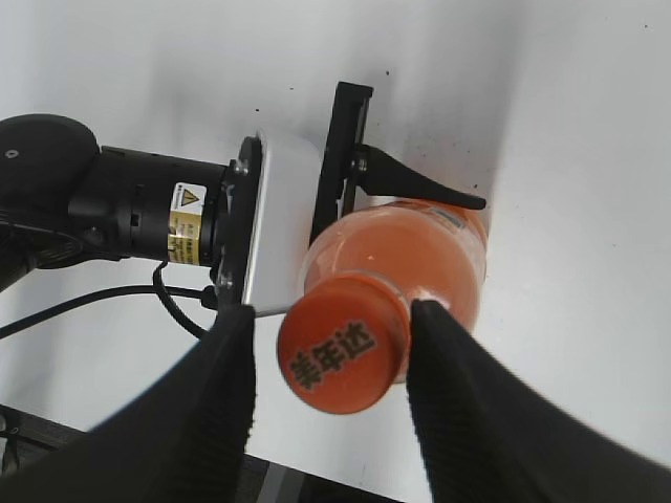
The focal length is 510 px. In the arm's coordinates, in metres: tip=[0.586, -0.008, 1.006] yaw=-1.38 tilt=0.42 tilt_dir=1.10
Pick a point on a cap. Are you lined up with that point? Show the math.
Cap: pixel (330, 362)
Where the gripper would land: (333, 340)
Gap right in the picture ~ 0.003 m
Gap up in the picture ~ -0.002 m
Picture right, in the arm's axes = (cos(yaw), sin(yaw)) = (cos(-1.38), sin(-1.38)) = (0.190, -0.982)
Picture up, in the arm's axes = (-sin(yaw), cos(yaw)) = (0.982, 0.190)
Move = gap right * picture right + gap up * picture up = 0.003 * (0.190, -0.982) + (-0.002) * (0.982, 0.190) = (-0.001, -0.003) m
Goal = tip + move = (0.586, -0.008) + (-0.001, -0.003) = (0.585, -0.011) m
Distance to move = sqrt((-0.001)**2 + (-0.003)**2) = 0.003 m
Lined up (within 0.02 m)? 0.003 < 0.02, so yes
